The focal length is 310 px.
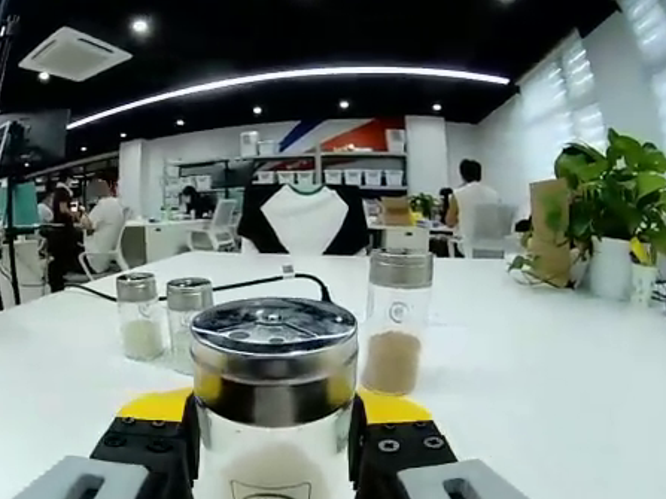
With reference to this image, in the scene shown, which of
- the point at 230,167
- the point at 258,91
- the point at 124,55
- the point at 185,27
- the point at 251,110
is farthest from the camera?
the point at 251,110

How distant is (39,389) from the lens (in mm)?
169

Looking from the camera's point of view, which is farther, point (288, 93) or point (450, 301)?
point (288, 93)

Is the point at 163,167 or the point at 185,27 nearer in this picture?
the point at 185,27

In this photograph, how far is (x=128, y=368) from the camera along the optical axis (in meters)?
0.25

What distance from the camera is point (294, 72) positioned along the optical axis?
317.6cm

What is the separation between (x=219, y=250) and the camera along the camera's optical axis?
3.10 m

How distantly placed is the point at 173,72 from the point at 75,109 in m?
1.98

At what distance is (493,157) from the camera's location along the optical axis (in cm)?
430.1

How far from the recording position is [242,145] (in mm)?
4910

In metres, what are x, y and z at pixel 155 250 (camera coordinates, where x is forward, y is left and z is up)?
(3.006, 1.898, -0.013)

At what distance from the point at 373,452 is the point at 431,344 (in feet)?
1.02

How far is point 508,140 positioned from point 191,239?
4.35 m

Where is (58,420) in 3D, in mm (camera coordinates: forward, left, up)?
(144, 202, -136)

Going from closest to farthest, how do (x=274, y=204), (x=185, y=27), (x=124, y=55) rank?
1. (x=274, y=204)
2. (x=124, y=55)
3. (x=185, y=27)

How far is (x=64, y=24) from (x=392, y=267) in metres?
3.02

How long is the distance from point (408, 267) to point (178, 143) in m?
5.93

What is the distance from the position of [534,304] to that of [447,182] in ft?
15.34

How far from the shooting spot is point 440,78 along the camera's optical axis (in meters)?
3.84

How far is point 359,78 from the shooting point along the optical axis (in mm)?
4055

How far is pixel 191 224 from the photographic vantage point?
327.2cm

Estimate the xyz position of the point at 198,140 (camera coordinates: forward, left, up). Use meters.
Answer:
(5.039, 2.345, 1.987)
